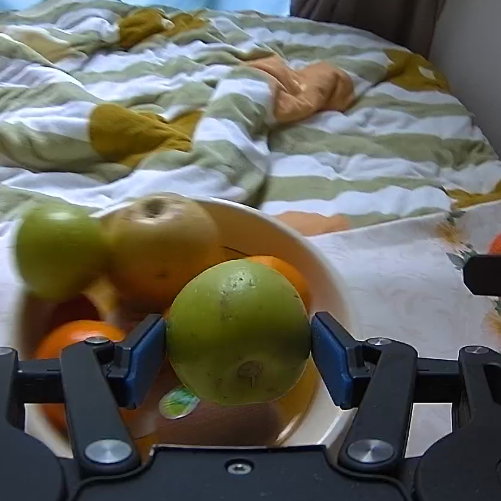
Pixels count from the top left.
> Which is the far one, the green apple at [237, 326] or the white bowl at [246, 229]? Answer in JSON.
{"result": "white bowl"}
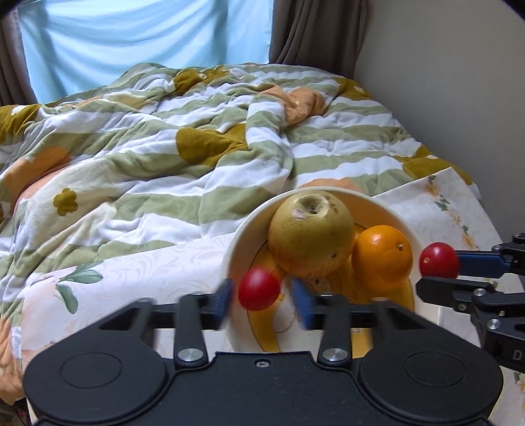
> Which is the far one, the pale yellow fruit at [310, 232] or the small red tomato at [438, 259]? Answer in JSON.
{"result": "pale yellow fruit"}
